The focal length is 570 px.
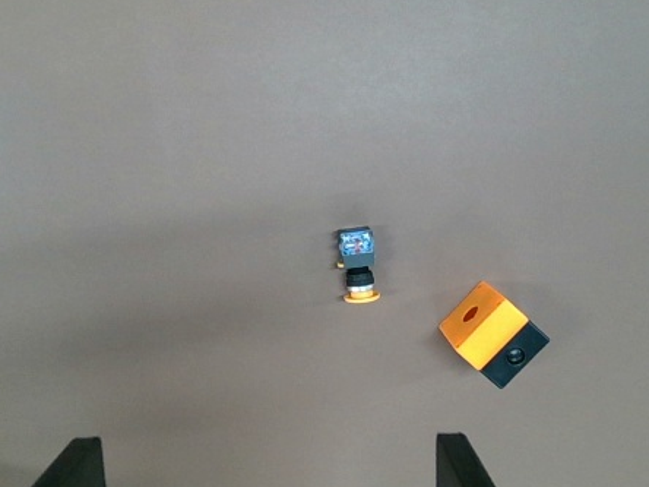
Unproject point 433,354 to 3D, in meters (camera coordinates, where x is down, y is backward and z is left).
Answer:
(0.125, -0.639, -0.122)

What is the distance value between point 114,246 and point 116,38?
214 mm

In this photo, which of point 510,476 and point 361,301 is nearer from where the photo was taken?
point 361,301

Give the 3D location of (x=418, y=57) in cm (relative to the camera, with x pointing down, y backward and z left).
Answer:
(-18.8, -57.4, -9.5)

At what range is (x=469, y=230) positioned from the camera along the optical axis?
2.009ft

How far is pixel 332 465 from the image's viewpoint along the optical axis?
66.2cm

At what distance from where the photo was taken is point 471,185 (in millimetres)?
603

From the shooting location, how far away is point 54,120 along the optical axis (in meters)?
0.57

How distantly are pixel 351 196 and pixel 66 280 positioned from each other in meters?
0.32

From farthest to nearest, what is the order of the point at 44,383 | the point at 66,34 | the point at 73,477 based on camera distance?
the point at 44,383
the point at 66,34
the point at 73,477

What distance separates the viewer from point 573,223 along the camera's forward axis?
615 mm

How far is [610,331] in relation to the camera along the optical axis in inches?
25.26

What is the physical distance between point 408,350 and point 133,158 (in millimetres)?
363

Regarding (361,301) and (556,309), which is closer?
(361,301)

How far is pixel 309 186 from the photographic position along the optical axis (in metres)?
0.60

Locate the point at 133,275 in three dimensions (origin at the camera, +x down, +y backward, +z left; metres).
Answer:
(0.035, -0.607, 0.207)

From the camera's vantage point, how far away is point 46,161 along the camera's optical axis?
579 millimetres

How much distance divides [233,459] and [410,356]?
0.783ft

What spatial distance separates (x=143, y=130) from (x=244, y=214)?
135 millimetres

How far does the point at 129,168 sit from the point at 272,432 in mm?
335

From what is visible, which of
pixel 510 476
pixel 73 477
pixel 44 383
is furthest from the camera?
pixel 510 476

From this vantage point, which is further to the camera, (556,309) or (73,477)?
(556,309)

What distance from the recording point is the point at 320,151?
58.9 centimetres
